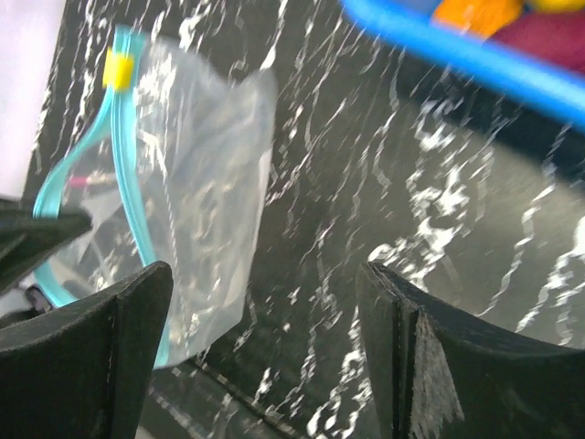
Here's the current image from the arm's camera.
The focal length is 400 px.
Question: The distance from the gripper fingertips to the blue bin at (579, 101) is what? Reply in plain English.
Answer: Straight-line range from the fingertips to the blue bin at (579, 101): 170 mm.

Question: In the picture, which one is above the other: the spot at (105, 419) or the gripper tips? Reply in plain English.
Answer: The gripper tips appear above the spot at (105, 419) in the picture.

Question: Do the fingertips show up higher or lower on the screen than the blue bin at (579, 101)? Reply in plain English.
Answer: The fingertips are lower in the photo.

